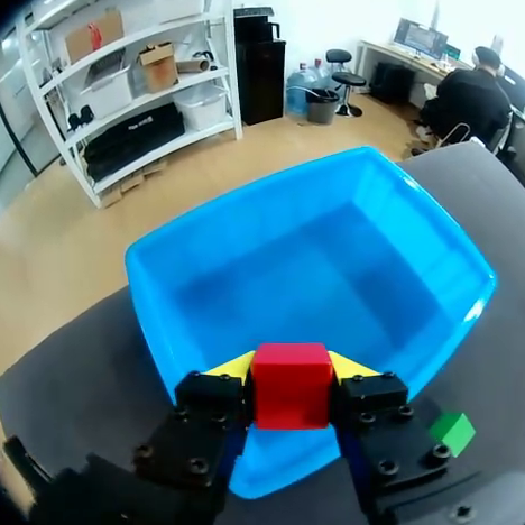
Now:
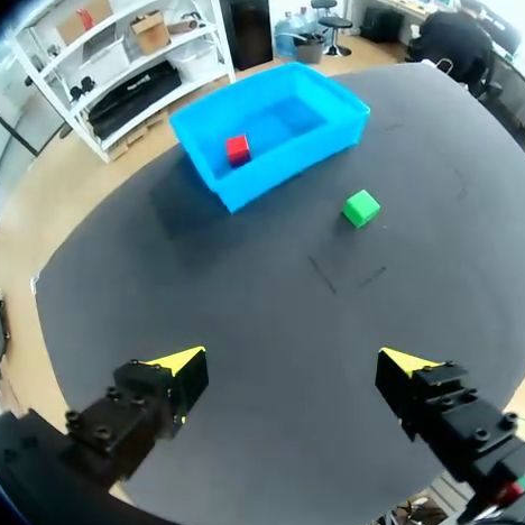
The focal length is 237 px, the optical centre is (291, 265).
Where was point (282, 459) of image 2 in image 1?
out of view
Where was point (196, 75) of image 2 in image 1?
[202, 125]
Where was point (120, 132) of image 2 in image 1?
[115, 177]
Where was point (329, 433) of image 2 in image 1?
out of view
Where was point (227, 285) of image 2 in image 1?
out of view
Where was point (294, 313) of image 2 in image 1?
out of view
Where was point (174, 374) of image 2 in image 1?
on the gripper
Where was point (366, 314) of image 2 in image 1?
out of view
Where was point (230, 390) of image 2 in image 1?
out of view
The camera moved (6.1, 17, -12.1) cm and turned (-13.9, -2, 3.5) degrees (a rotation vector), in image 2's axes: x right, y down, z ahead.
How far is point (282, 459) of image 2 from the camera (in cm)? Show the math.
Match in image 1: out of view, so can't triangulate
Depth ≈ 21.2 cm
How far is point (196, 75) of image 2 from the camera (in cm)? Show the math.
Match in image 1: (202, 125)
Lens distortion: too large to triangulate
Depth ≈ 114.7 cm
